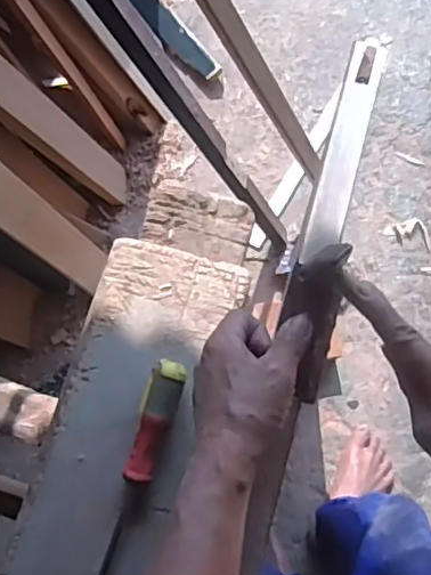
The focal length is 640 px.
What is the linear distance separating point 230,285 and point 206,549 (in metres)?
0.272

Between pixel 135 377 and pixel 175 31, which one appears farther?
pixel 175 31

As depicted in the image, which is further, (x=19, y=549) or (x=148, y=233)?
(x=148, y=233)

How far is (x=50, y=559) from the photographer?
21.81 inches

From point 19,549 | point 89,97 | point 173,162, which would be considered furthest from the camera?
point 173,162

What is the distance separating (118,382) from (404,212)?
97.2 centimetres

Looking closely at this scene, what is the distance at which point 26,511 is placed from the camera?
0.561m

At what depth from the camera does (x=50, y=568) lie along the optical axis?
0.553 meters

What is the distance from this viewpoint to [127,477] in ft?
1.831

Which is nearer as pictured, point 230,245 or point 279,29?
point 230,245

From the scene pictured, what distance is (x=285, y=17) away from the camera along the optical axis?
4.830 feet

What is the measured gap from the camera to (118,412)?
577 mm

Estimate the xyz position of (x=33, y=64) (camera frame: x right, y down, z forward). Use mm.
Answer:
(-337, -413, 1164)

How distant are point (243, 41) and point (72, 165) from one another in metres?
0.401

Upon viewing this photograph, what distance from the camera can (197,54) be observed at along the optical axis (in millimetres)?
1403

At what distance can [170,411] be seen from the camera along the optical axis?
565 mm

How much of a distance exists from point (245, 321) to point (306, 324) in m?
0.048

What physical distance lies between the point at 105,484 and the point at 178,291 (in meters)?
0.179

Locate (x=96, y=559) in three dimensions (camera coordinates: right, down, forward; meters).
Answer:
(-0.099, 0.224, 0.554)

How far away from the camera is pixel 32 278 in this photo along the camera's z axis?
3.991 ft

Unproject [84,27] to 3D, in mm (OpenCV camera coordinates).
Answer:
(-227, -450, 1084)

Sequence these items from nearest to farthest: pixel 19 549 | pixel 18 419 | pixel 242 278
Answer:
1. pixel 19 549
2. pixel 242 278
3. pixel 18 419

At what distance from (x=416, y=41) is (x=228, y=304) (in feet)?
3.740
